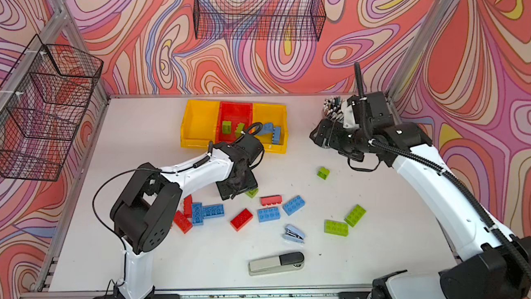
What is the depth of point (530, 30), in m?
0.68
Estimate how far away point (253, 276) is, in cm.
80.5
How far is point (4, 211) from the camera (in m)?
0.73
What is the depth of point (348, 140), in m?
0.68
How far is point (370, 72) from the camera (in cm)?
121.4
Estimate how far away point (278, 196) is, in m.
0.93
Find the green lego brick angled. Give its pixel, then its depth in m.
(357, 213), 0.896 m
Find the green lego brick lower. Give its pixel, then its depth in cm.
(339, 229), 86.8 cm
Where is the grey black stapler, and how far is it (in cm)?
(293, 260), 78.0 cm
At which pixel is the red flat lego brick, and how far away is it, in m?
(268, 200), 0.941 m
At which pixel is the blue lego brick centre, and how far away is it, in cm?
(269, 214), 89.9 cm
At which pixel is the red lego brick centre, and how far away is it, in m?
(244, 217), 0.894 m
